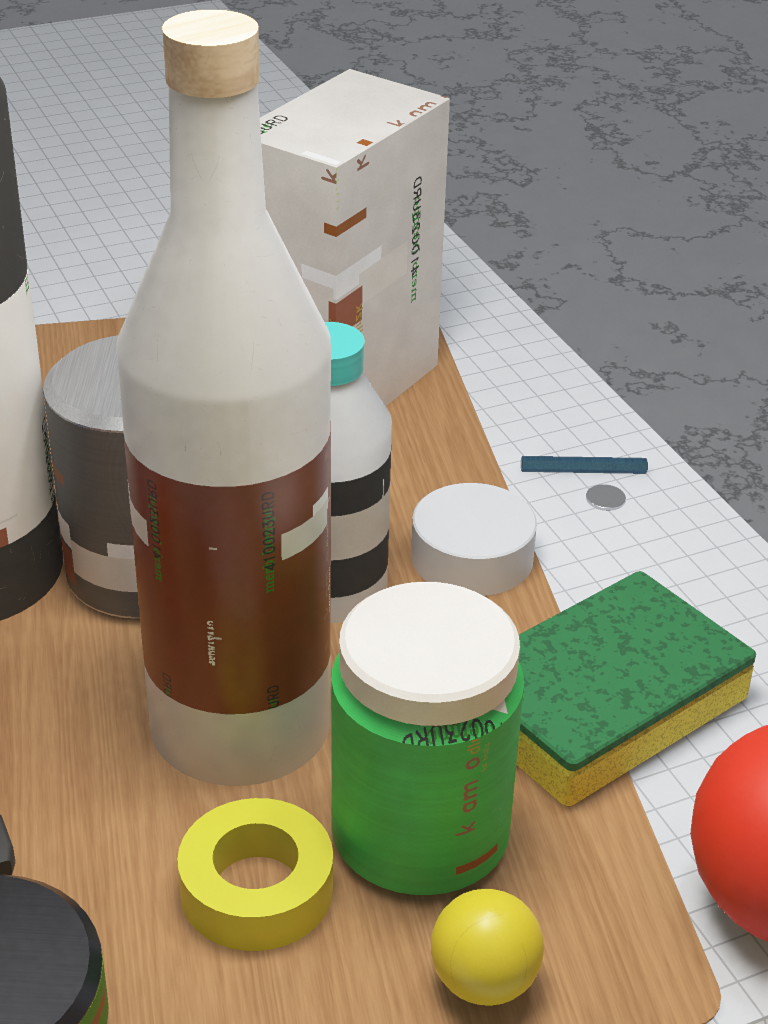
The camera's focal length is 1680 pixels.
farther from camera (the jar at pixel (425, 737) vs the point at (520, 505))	the point at (520, 505)
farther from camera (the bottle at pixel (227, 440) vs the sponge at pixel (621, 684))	the sponge
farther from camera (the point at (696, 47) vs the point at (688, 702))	the point at (696, 47)
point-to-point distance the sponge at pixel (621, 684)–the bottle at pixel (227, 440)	8 inches
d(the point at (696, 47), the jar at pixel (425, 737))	103 inches
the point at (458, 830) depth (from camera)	24 inches
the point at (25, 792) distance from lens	26 inches
